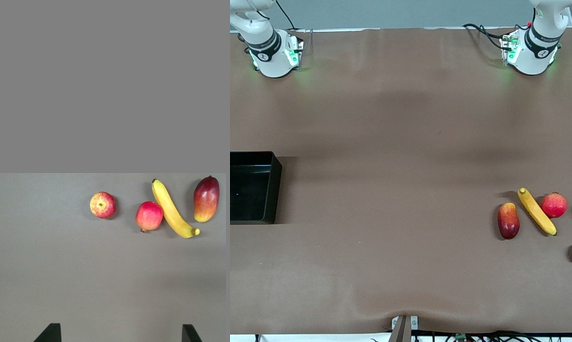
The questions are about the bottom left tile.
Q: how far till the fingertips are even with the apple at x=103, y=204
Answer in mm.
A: That'd be 403 mm.
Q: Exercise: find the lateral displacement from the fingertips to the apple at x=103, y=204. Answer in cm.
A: Best guess: 7.4 cm left.
